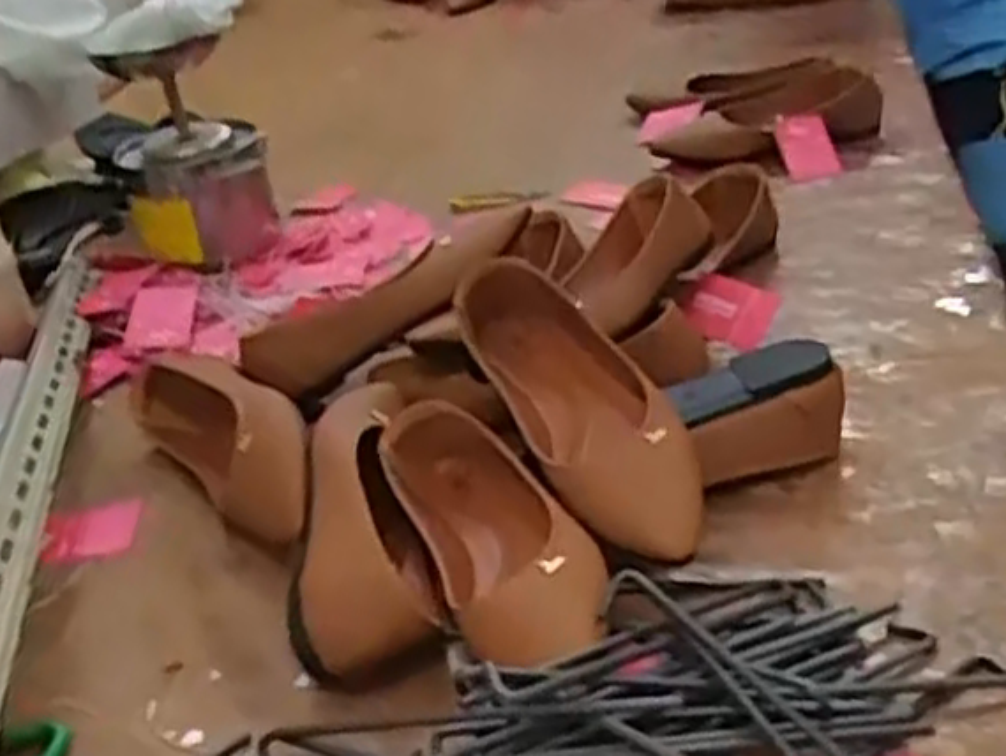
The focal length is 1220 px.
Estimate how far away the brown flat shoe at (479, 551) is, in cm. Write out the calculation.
Edge pixels: (433, 400), (556, 662)
True size across the line of sight ~ 16.9 cm
Size in pixels = sqrt((556 - 433)**2 + (662 - 400)**2) = 289 px
Distance = focal length * true size / size in pixels = 1220 * 16.9 / 289 = 71.3 cm
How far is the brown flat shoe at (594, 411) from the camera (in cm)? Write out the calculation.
Edge pixels: (495, 259), (679, 562)
True size across the line of sight ~ 21.7 cm
Size in pixels = sqrt((679 - 495)**2 + (562 - 259)**2) = 354 px
Distance = focal length * true size / size in pixels = 1220 * 21.7 / 354 = 74.8 cm
